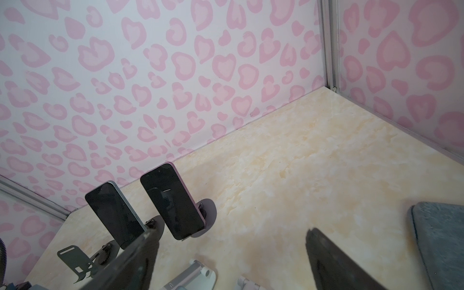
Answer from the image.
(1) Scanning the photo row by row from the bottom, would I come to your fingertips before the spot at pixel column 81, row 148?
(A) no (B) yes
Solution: B
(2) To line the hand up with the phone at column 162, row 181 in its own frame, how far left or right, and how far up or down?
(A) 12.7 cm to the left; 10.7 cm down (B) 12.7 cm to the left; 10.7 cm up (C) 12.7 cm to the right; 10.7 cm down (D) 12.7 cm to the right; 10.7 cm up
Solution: A
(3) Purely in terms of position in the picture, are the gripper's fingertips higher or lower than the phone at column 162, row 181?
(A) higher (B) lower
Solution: B
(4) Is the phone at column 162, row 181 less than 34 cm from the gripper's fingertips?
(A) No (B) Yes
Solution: B
